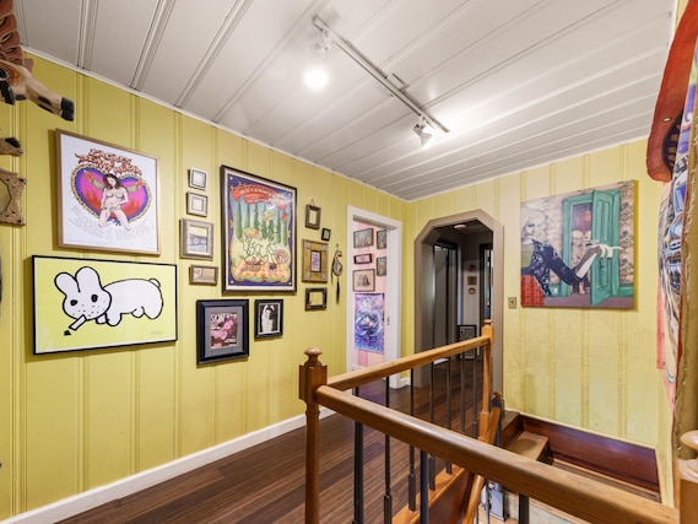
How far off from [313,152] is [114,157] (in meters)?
1.50

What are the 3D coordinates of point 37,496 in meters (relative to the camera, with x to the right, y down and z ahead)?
(-1.61, 1.21, 1.42)

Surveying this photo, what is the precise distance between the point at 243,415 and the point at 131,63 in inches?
95.6

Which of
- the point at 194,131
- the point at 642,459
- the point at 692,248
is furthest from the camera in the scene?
the point at 642,459

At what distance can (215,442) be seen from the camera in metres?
2.09

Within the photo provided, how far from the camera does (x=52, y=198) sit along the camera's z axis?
148 centimetres

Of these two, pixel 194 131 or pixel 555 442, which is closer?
pixel 194 131

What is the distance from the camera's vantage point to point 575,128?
2.31m

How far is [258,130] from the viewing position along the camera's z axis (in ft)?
7.44

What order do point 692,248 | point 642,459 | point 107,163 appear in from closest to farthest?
point 692,248
point 107,163
point 642,459

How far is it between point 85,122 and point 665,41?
302 centimetres

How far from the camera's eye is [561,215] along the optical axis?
283 centimetres

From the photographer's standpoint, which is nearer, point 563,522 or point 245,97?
point 245,97

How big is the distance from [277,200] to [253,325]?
109 cm

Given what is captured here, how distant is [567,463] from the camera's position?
272cm

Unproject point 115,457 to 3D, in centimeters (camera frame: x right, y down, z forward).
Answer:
(-139, 115, 166)

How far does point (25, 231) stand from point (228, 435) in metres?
1.81

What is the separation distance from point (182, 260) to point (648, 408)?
12.0ft

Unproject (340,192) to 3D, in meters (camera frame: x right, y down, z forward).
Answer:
(-0.11, -0.75, 3.17)

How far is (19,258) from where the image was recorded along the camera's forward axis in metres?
1.39

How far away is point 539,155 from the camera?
277 centimetres

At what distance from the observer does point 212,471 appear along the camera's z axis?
1.96 meters
